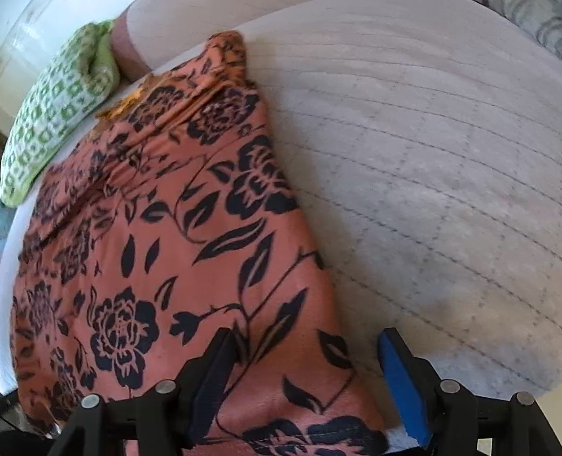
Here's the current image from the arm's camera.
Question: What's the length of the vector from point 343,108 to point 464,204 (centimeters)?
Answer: 11.7 centimeters

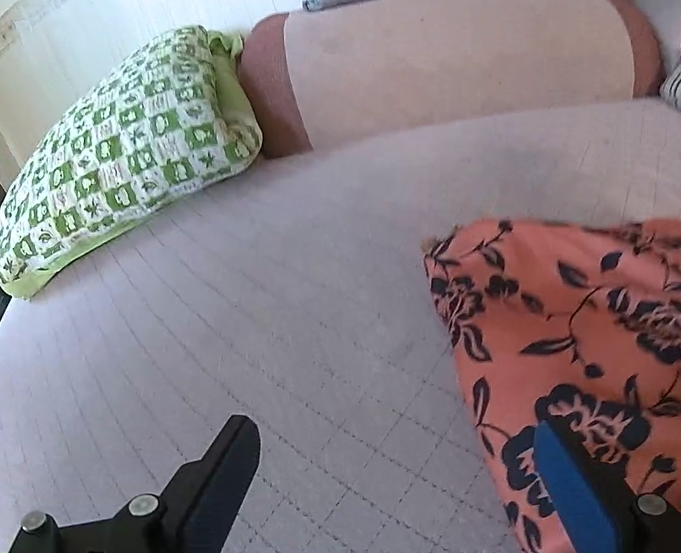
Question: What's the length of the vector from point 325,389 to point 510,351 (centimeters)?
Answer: 15.5 centimeters

